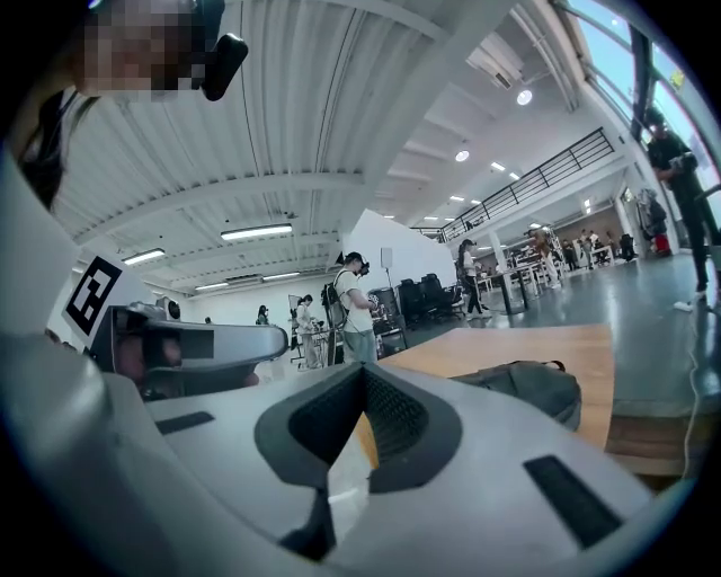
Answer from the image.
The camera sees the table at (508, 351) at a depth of 0.62 m.
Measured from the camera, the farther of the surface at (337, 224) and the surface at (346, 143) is the surface at (337, 224).
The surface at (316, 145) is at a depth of 1.64 m.
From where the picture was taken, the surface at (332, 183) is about 2.13 m away.
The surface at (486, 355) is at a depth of 0.67 m.
